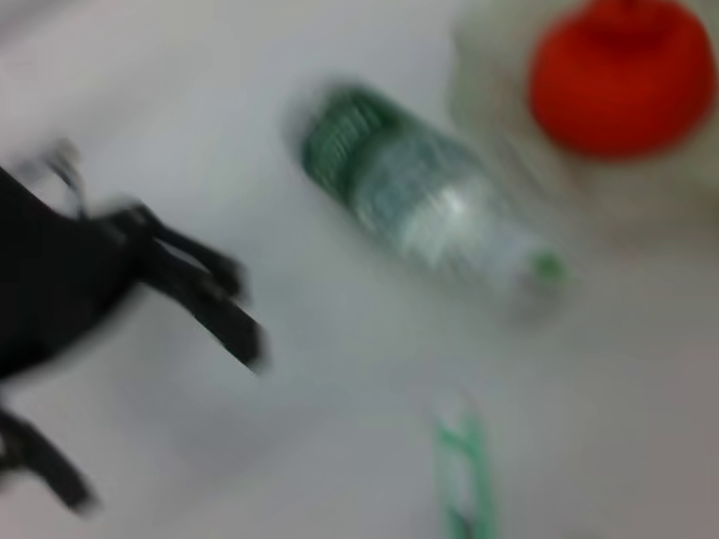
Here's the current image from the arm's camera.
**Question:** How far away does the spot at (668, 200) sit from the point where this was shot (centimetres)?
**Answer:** 38.7 centimetres

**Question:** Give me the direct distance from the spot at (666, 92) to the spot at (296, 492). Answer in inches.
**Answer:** 8.9 inches

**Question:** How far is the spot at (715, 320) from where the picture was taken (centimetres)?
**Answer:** 34.9 centimetres

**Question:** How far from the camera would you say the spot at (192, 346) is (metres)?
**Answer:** 0.423 metres

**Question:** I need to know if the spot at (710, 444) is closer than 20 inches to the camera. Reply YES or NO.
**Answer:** YES

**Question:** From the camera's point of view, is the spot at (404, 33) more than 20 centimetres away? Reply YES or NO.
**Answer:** YES

